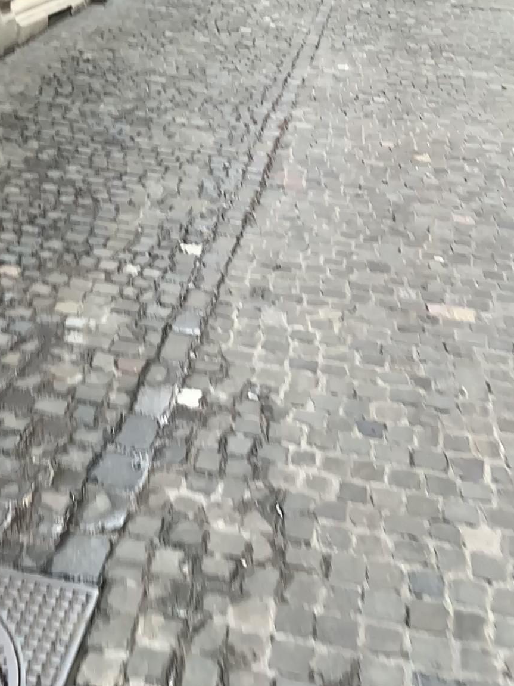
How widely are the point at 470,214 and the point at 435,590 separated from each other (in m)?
2.59

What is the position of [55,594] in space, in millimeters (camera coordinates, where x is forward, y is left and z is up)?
(2191, 455, -564)

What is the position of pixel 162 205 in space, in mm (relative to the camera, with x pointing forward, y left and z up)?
(4345, 435, 632)

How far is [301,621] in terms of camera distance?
221 centimetres

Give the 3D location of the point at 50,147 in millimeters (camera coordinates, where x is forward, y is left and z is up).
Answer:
(4714, 1042, 986)

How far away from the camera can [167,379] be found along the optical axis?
3066 mm

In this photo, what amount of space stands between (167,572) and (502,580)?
2.69 ft

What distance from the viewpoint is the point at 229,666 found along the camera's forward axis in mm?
2082

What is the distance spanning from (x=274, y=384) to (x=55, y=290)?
38.0 inches

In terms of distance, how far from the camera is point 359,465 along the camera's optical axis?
9.07 ft

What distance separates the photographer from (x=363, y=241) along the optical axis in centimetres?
420

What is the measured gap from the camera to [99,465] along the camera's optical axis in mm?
2637

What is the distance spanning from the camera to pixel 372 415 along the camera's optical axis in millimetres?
3007

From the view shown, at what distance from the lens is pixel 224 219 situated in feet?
14.1

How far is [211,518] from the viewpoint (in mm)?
2490
